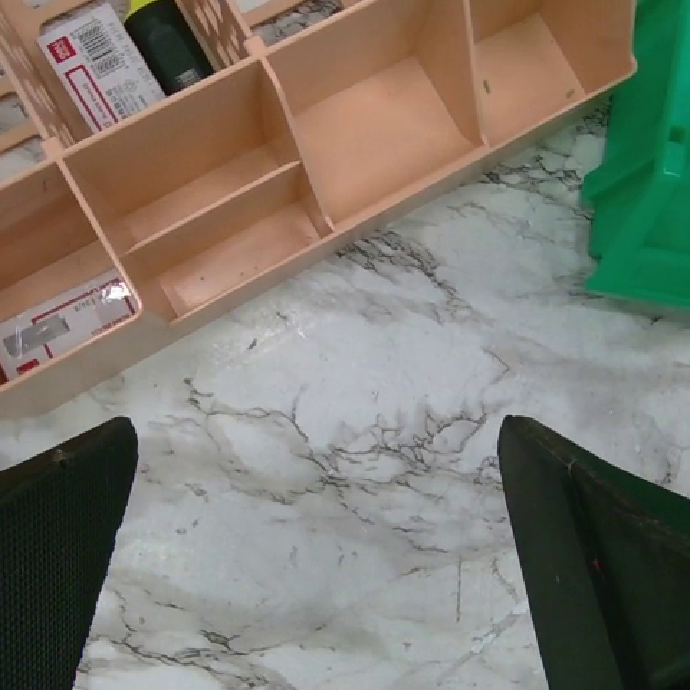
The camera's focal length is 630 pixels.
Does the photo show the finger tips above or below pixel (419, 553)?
above
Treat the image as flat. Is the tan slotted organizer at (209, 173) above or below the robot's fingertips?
above
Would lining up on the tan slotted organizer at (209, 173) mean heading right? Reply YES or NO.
NO
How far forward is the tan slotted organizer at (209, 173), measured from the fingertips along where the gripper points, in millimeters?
173 mm
